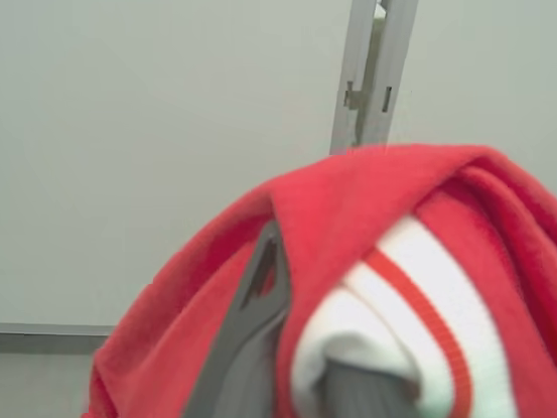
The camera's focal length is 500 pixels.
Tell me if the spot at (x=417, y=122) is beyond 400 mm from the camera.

Yes.

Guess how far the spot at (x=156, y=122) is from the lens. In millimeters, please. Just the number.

682

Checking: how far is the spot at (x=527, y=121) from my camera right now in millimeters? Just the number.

689

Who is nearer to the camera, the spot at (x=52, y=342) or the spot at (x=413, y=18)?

spot at (x=413, y=18)

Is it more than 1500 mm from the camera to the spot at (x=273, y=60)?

No.

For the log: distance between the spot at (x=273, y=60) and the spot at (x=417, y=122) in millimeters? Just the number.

214

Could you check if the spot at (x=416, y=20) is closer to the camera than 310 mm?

No.

